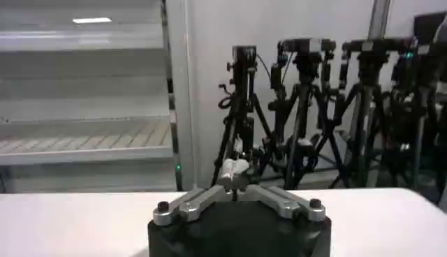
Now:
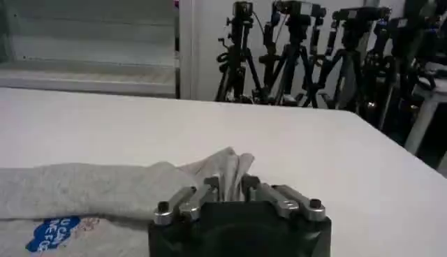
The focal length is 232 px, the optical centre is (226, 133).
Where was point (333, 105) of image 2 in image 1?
[356, 147]
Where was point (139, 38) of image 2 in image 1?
[131, 90]
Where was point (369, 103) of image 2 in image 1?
[402, 146]
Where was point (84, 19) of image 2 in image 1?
[70, 76]
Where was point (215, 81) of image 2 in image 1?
[218, 125]
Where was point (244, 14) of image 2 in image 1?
[248, 61]
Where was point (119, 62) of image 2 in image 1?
[110, 117]
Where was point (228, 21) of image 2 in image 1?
[229, 66]
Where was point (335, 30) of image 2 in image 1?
[347, 62]
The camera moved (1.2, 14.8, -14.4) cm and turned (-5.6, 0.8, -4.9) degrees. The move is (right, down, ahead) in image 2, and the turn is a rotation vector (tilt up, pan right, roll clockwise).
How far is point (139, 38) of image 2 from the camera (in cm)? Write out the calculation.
Match in image 1: (131, 90)
Lens distortion: small
Without the rotation = (131, 90) rotated by (5.6, -0.8, 4.9) degrees = (130, 57)
Parallax in y = 57 - 38 = 19 px
Pixels from centre = 57 - 133 = -76 px
Depth = (focal length × move down - pixels from centre × move ahead) / parallax = (232 × 14.8 - (-76) × (-14.4)) / 19 = (3433.6 - 1094.4) / 19 = 2339.2 / 19 = 123.1 cm
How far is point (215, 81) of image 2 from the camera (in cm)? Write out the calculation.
Match in image 1: (218, 125)
Lens distortion: small
Without the rotation = (218, 125) rotated by (5.6, -0.8, 4.9) degrees = (216, 101)
Parallax in y = 101 - 81 = 20 px
Pixels from centre = 101 - 133 = -32 px
Depth = (focal length × move down - pixels from centre × move ahead) / parallax = (232 × 14.8 - (-32) × (-14.4)) / 20 = (3433.6 - 460.8) / 20 = 2972.8 / 20 = 148.6 cm
